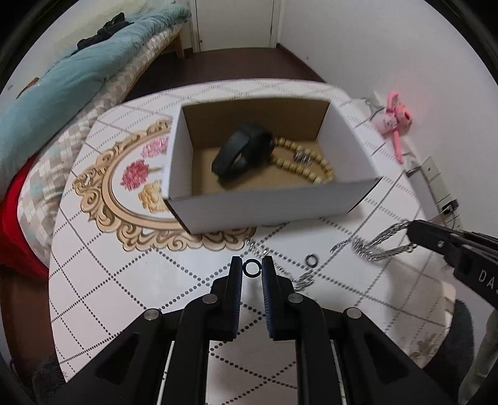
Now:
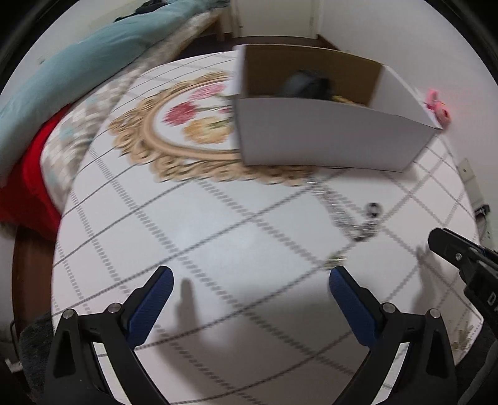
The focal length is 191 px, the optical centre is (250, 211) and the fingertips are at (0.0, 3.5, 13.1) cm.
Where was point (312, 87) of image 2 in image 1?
[248, 147]
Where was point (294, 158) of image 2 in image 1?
[234, 225]
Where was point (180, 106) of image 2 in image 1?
[134, 166]
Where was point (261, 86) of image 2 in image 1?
[206, 141]
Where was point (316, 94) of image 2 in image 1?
[254, 150]
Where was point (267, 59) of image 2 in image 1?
[208, 115]
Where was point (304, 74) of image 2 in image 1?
[243, 133]
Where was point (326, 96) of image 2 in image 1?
[268, 150]
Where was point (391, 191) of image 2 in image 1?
[332, 237]
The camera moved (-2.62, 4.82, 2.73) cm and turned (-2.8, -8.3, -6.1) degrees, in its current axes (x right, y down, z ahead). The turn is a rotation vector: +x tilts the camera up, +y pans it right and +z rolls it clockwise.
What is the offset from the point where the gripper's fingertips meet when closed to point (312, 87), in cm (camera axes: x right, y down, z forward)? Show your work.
Match in image 1: (248, 147)
Lens distortion: too large to triangulate
Estimated depth ≈ 14.9 cm
Right of the camera ≈ 5.9 cm
Down from the camera ≈ -11.9 cm
Offset = (right, down, depth) - fingertips = (5.9, -11.9, 14.9) - (0.0, 3.5, 13.1) = (5.9, -15.4, 1.8) cm
Between the fingers? no
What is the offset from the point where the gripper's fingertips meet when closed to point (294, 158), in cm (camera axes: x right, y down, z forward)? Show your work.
Match in image 1: (234, 225)
Lens distortion: small
With the camera's turn undone = (234, 225) rotated by (2.8, 8.3, 6.1) degrees = (261, 215)
Shift in y = 215 - 158 = 57 px
Pixels from centre = 215 - 211 = 4 px
Depth = (focal length × move down - pixels from centre × move ahead) / shift = (191 × 4.82 - 4 × 2.73) / 57 = (920.62 - 10.92) / 57 = 909.7 / 57 = 16.0 cm
Right of the camera ≈ 3.8 cm
Down from the camera ≈ -4.7 cm
Offset = (right, down, depth) - fingertips = (3.8, -4.7, 16.0) - (0.0, 3.5, 13.1) = (3.8, -8.2, 2.9) cm
Between the fingers? no
